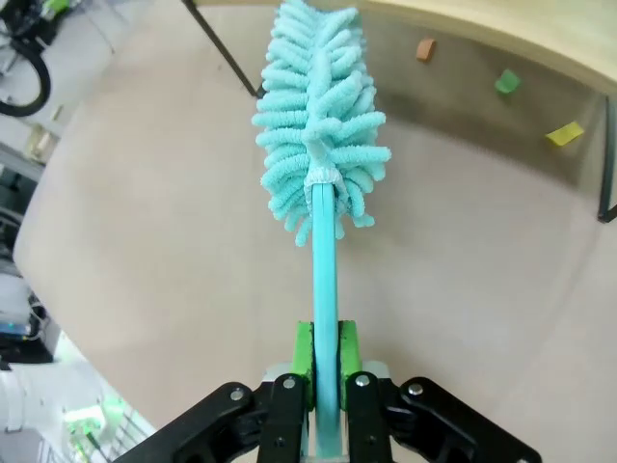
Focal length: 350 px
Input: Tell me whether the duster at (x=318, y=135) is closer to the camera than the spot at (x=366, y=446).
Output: No.
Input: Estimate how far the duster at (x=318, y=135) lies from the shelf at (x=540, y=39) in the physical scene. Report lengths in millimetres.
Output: It comes to 147 millimetres.
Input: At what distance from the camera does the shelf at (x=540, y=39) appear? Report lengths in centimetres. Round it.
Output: I'd say 14 centimetres.
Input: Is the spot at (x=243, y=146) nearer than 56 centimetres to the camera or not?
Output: Yes.
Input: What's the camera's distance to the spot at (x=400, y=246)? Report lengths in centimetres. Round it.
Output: Estimated at 30 centimetres.
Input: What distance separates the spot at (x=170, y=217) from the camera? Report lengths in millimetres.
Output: About 386 millimetres.
